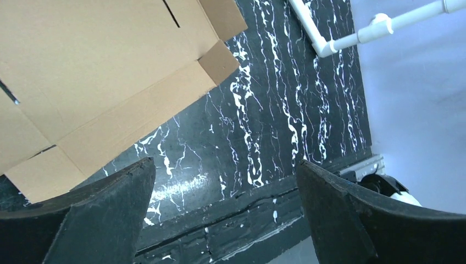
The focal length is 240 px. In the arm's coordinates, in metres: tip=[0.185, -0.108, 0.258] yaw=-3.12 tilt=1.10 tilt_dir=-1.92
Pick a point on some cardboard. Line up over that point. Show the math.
Cardboard: pixel (110, 62)
Going straight down, the gripper lands at: (128, 160)
Offset right in the image ≈ -0.032 m
Offset up in the image ≈ 0.141 m
Image right, in the arm's axes = (cos(yaw), sin(yaw)) = (cos(-3.12), sin(-3.12)) = (-1.000, -0.022)
Image up, in the arm's axes = (-sin(yaw), cos(yaw)) = (0.022, -1.000)
Move = offset right × image right + offset up × image up = -0.032 × (-1.000, -0.022) + 0.141 × (0.022, -1.000) = (0.035, -0.140) m
Target = tip + move = (0.185, -0.108) + (0.035, -0.140) = (0.220, -0.248) m
Distance to move = √(0.035² + (-0.140)²) = 0.144 m
Lined up before moving (within 0.02 m)? 0.144 ≥ 0.02, so no
